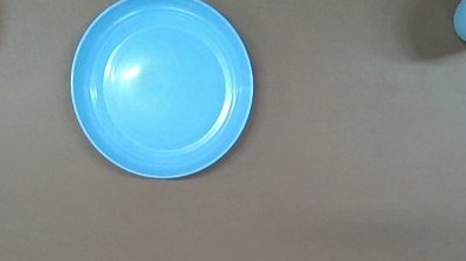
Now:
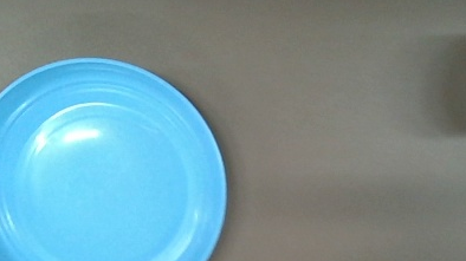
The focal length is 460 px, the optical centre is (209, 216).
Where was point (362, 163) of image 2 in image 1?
[351, 79]
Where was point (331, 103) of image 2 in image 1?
[330, 33]
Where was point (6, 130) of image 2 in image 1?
[102, 41]
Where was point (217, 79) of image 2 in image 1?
[250, 13]
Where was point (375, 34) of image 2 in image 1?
out of view
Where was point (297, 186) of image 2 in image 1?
[303, 93]
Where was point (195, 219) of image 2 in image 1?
[230, 112]
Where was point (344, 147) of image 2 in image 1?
[338, 66]
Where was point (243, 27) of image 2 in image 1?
out of view
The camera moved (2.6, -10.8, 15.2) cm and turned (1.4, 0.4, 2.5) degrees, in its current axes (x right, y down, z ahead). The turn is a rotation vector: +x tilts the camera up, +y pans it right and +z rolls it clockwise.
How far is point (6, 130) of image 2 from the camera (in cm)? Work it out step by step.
In image 1: (102, 41)
Lens distortion: small
With the camera's turn undone = (102, 41) rotated by (-1.4, -0.4, -2.5) degrees = (92, 58)
Parallax in x = 92 - 6 = 86 px
Pixels from centre = 92 - 209 = -117 px
Depth = (focal length * move right - pixels from centre * move ahead) / parallax = (460 * 2.6 - (-117) * 15.2) / 86 = (1196 - (-1778.4)) / 86 = 2974.4 / 86 = 34.6 cm
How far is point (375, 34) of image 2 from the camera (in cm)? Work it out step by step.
In image 1: out of view, so can't triangulate
Depth ~ 35.4 cm
